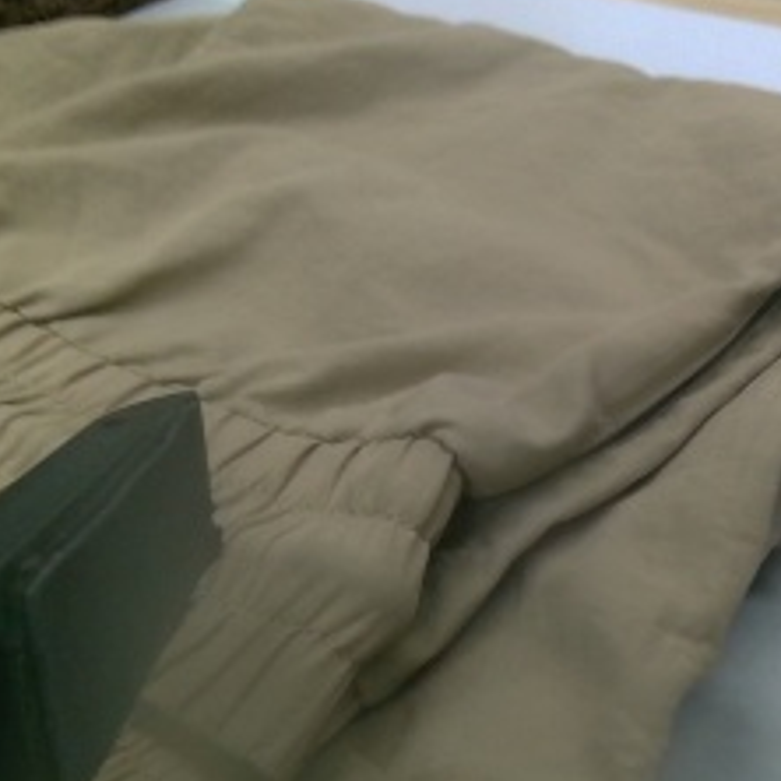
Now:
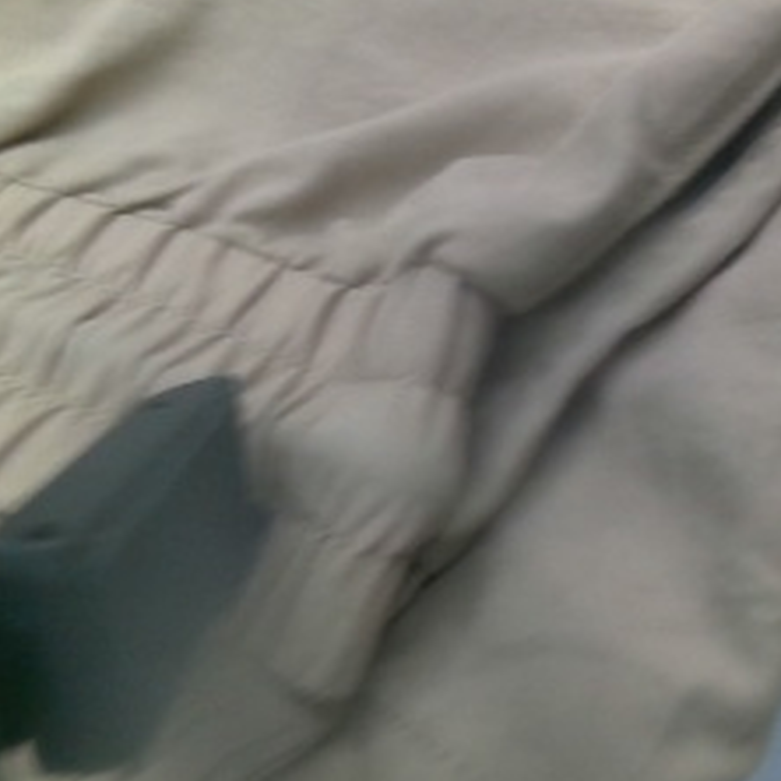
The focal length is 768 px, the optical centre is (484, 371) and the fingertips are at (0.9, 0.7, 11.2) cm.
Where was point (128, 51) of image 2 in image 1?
[188, 259]
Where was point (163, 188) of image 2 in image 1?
[194, 371]
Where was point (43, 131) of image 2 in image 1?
[106, 309]
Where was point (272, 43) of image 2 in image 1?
[303, 272]
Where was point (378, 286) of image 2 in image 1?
[352, 448]
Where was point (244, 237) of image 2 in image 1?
[249, 409]
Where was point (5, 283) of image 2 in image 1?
[45, 420]
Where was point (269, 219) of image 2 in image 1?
[275, 401]
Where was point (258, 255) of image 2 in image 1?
[257, 421]
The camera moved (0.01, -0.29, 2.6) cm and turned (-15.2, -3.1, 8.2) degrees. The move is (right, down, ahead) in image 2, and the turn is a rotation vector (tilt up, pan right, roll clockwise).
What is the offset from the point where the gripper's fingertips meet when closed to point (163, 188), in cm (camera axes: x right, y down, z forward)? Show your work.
In image 1: (194, 371)
Lens distortion: small
Corrected for the turn = (194, 371) rotated by (15.2, 3.1, -8.2) degrees = (221, 205)
Shift in x = 221 - 163 = 58 px
Pixels from centre = 221 - 484 = -263 px
Depth = (focal length × move right - pixels from centre × move ahead) / shift = (768 × 0.01 - (-263) × 2.6) / 58 = (7.68 - (-683.8)) / 58 = 691.48 / 58 = 11.9 cm
Right of the camera = (x - centre x) × depth / focal length = (163 - 484) × 11.9 / 768 = -5.0 cm
Down from the camera = (y - centre y) × depth / focal length = (188 - 371) × 11.9 / 768 = -2.8 cm
Offset = (right, down, depth) - fingertips = (-5.0, -2.8, 11.9) - (0.9, 0.7, 11.2) = (-5.9, -3.5, 0.7) cm
Between the fingers? no
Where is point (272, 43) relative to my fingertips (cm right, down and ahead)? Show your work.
In image 1: (303, 272)
Lens distortion: small
Corrected for the turn = (303, 272) rotated by (15.2, 3.1, -8.2) degrees = (308, 82)
Shift in y = 82 - 43 = 39 px
Pixels from centre = 82 - 371 = -289 px
Depth = (focal length × move down - pixels from centre × move ahead) / shift = (768 × (-0.29) - (-289) × 2.6) / 39 = (-222.72 - (-751.4)) / 39 = 528.68 / 39 = 13.6 cm
Right of the camera = (x - centre x) × depth / focal length = (272 - 484) × 13.6 / 768 = -3.8 cm
Down from the camera = (y - centre y) × depth / focal length = (43 - 371) × 13.6 / 768 = -5.8 cm
Offset = (right, down, depth) - fingertips = (-3.8, -5.8, 13.6) - (0.9, 0.7, 11.2) = (-4.7, -6.5, 2.4) cm
Between the fingers? no
